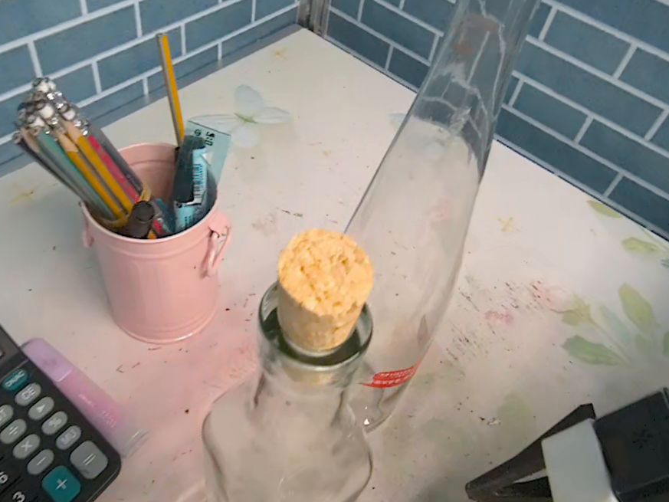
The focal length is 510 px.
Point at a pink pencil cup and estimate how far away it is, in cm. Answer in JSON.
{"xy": [162, 277], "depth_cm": 36.2}
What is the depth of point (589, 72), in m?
0.576
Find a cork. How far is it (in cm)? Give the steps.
Location: (325, 270)
Edge pixels: (280, 291), (370, 292)
Apparent size = √((370 - 280)² + (292 - 291)²) = 90 px
Actual size ≈ 2.0 cm
Depth = focal length × actual size / apparent size = 510 × 2.0 / 90 = 11.3 cm
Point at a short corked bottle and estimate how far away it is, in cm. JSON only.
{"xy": [290, 465], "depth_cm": 17.4}
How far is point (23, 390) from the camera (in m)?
0.358
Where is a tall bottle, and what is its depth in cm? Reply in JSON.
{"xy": [412, 216], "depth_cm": 24.4}
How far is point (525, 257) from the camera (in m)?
0.524
